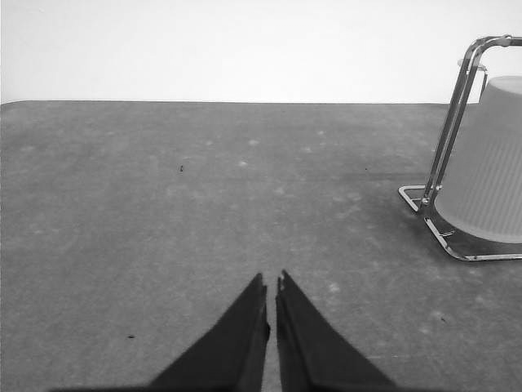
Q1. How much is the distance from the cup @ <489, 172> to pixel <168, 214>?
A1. The actual distance between the cup @ <489, 172> and pixel <168, 214> is close to 28.5 centimetres.

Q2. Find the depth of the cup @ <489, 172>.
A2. In camera coordinates, the cup @ <489, 172> has a depth of 27.6 centimetres.

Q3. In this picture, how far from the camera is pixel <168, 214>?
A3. In camera coordinates, pixel <168, 214> has a depth of 37.3 centimetres.

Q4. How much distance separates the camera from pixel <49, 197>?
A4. Relative to the camera, pixel <49, 197> sits at a depth of 39.3 centimetres.

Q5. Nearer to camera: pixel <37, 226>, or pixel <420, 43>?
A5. The nearer to the camera, of pixel <37, 226> and pixel <420, 43>, is pixel <37, 226>.

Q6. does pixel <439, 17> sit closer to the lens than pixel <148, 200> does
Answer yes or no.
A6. no

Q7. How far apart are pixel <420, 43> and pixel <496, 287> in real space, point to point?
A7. The actual distance between pixel <420, 43> and pixel <496, 287> is close to 51.9 centimetres.

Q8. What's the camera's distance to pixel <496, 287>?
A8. The camera sees pixel <496, 287> at a depth of 30.2 centimetres.

